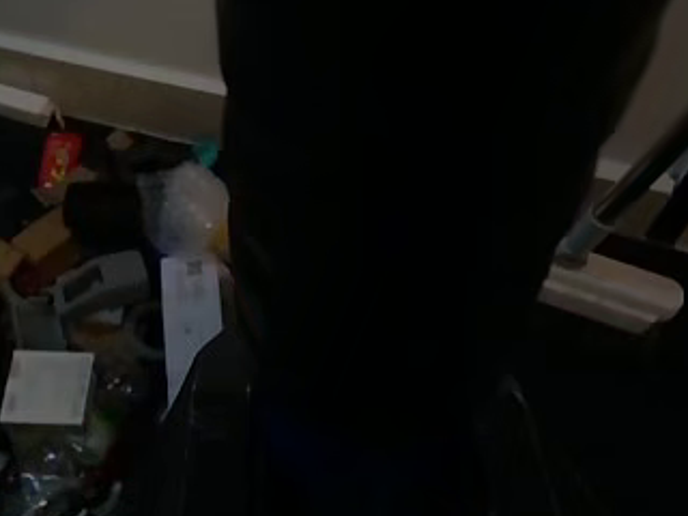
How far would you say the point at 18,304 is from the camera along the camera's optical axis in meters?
0.70

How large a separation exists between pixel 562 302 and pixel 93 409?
0.42 m

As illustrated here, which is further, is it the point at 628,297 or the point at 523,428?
the point at 628,297

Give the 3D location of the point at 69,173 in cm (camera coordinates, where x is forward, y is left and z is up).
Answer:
(78.6, 25.7, 7.9)

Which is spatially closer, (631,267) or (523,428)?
(523,428)

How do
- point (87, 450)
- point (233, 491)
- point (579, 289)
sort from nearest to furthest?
point (233, 491) → point (87, 450) → point (579, 289)

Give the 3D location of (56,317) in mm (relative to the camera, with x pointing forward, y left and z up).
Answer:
(704, 241, -50)

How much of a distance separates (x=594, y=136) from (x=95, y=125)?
2.680ft

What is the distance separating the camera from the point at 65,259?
739 millimetres

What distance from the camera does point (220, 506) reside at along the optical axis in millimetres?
66

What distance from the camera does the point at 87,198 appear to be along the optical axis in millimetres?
729

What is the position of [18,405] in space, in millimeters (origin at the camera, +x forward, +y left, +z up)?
(626, 244, -111)

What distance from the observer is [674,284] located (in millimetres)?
773

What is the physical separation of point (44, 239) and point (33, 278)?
0.116ft

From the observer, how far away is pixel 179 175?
0.71m

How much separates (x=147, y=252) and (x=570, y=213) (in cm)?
69.2

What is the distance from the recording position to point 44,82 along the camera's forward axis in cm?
79.9

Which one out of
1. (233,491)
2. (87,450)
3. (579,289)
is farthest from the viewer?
(579,289)

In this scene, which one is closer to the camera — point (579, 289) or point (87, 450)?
point (87, 450)

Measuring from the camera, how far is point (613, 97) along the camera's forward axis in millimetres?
64

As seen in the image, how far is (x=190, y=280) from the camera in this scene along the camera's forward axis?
701mm

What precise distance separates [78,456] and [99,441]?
21 millimetres

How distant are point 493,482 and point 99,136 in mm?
802
